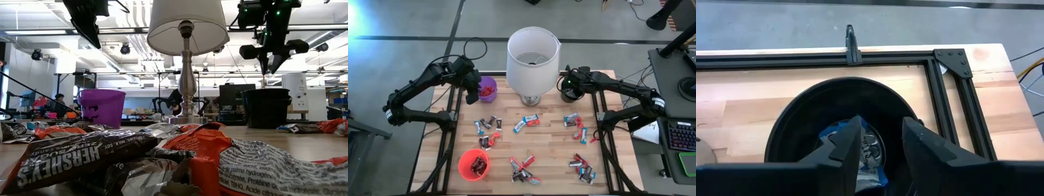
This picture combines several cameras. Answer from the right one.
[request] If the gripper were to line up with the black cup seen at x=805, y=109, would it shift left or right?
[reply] I'm going with left.
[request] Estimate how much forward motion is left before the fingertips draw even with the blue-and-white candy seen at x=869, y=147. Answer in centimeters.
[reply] Still 11.5 centimeters.
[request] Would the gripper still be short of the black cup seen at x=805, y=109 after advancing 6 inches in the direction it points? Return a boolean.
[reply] false
